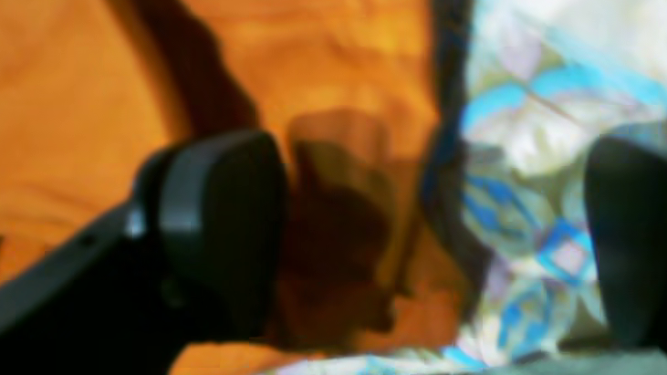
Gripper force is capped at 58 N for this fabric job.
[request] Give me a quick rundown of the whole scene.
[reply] It's a blurry close-up with orange fabric filling the left and middle and a lighter printed fabric on the right. Dark gripper fingers come in from both sides, and shadows fall across the orange fabric.
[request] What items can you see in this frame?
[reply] An orange cloth, a patterned blue and white cloth, a bit of grey-green material at the bottom edge, and the dark gripper fingers.
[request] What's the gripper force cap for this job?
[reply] The gripper force cap is 58 N.
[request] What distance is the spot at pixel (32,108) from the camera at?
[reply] Roughly 6.3 inches from the viewpoint.
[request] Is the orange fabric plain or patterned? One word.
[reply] Plain
